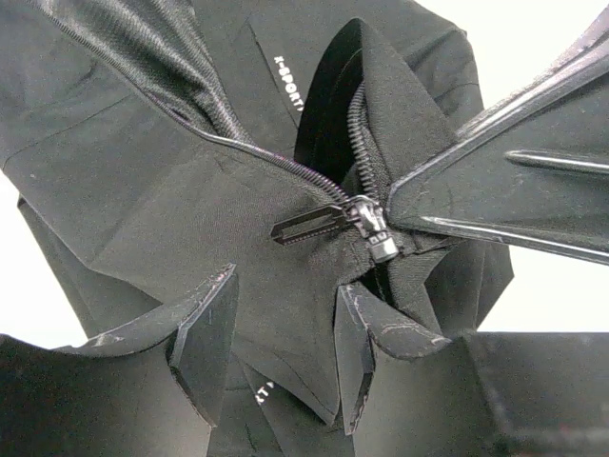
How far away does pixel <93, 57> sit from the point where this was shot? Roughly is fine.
30cm.
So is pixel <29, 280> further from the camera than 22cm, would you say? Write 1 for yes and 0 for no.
1
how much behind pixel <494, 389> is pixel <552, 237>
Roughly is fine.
7cm.
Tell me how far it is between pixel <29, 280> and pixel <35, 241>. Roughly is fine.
3cm.
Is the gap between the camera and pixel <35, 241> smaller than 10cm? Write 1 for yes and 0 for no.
0
